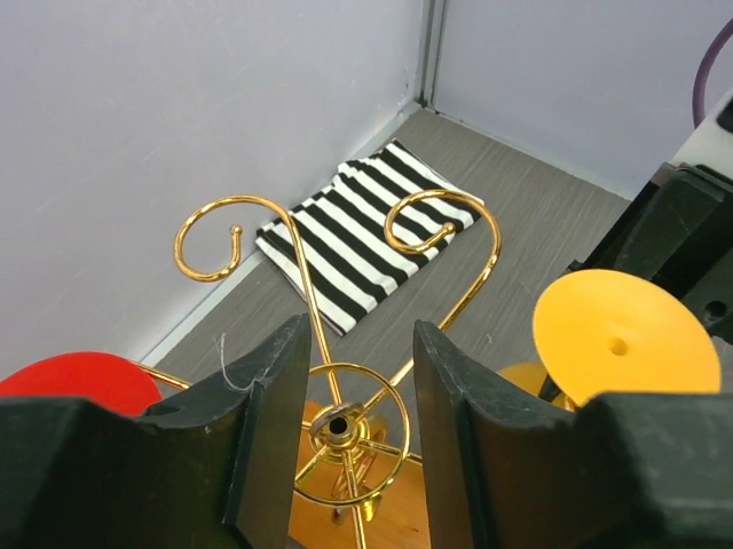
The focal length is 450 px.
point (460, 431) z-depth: 70 mm
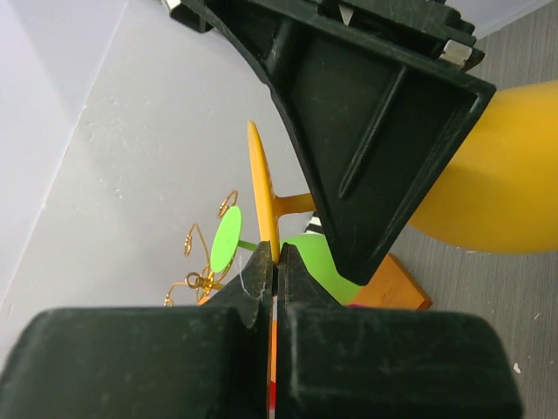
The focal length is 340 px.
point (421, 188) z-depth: 111 mm
